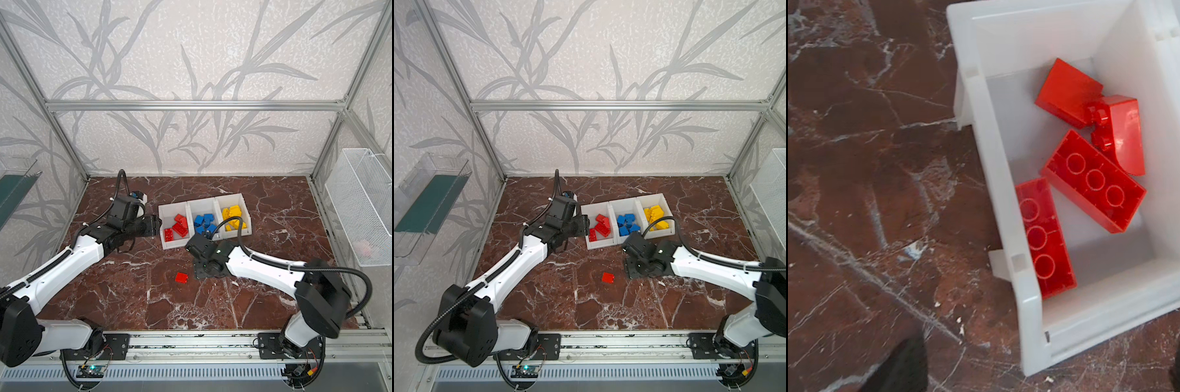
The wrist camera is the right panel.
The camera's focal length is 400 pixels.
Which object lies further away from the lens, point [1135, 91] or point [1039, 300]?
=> Point [1135, 91].
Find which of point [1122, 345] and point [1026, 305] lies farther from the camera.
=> Point [1122, 345].
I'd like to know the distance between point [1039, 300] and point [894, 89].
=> 16.2 cm.
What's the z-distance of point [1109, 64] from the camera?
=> 26.3 cm.
